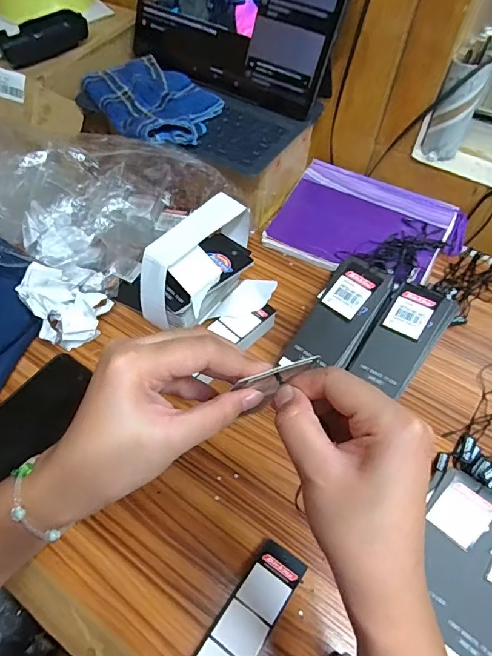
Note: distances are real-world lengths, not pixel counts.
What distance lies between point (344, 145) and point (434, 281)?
0.726ft

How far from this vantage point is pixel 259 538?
14.18 inches

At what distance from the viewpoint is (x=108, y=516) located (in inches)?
14.17

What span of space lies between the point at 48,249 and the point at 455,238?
0.50 metres

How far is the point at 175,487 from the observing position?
15.12 inches

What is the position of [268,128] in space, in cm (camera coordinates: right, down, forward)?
(2.5, -23.4, 54.4)

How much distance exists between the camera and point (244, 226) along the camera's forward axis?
50.0 centimetres

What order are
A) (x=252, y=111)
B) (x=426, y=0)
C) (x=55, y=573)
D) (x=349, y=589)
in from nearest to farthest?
1. (x=349, y=589)
2. (x=55, y=573)
3. (x=426, y=0)
4. (x=252, y=111)

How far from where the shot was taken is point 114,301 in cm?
48.9

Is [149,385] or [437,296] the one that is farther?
[437,296]

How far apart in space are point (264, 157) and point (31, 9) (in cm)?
40.0

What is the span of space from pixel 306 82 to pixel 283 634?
0.56m

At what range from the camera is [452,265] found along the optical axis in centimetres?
57.4

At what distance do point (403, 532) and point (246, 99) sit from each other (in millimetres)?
539

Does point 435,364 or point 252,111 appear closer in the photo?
point 435,364

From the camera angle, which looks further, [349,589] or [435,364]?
[435,364]

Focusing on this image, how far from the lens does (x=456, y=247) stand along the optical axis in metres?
0.58

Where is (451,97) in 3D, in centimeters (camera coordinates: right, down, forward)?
(22.5, -25.1, 52.7)

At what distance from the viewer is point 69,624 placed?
31.5 centimetres

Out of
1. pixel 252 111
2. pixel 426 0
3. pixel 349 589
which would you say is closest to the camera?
pixel 349 589

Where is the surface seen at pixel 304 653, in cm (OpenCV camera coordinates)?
(4.5, 25.0, 31.4)

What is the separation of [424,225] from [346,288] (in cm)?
20.6

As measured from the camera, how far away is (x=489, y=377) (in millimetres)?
473
